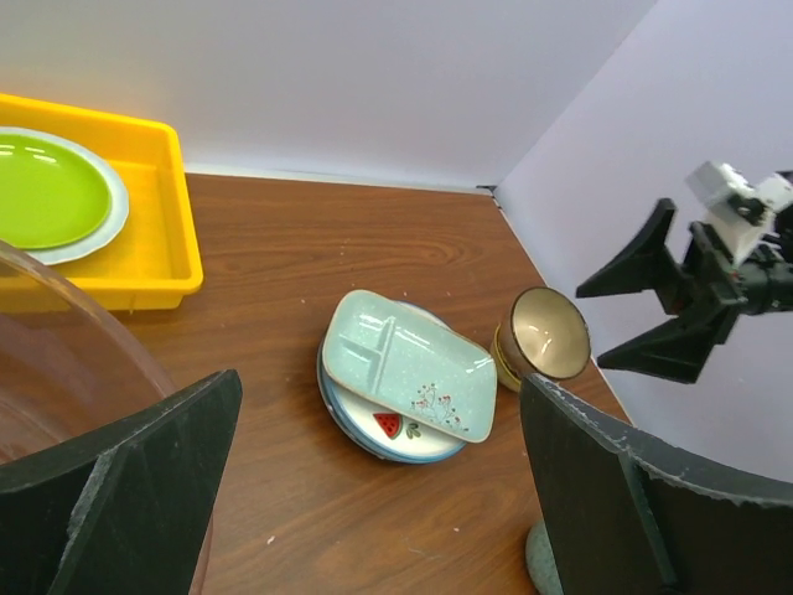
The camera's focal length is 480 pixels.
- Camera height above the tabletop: 49 centimeters
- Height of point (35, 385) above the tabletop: 3 centimeters
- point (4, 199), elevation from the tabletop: 3 centimeters
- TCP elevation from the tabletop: 37 centimeters
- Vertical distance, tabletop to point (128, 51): 14 centimeters
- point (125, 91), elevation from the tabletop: 8 centimeters
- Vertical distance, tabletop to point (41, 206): 3 centimeters
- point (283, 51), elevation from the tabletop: 18 centimeters
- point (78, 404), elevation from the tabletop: 4 centimeters
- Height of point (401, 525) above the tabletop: 0 centimeters
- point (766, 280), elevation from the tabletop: 37 centimeters
